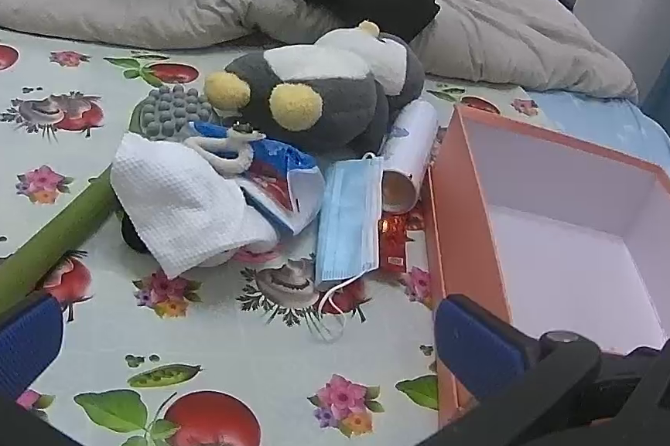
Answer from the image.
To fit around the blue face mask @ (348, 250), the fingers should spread 60 mm.
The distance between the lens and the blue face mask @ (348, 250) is 534 mm.
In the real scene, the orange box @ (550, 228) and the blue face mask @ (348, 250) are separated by 312 mm, point to point.
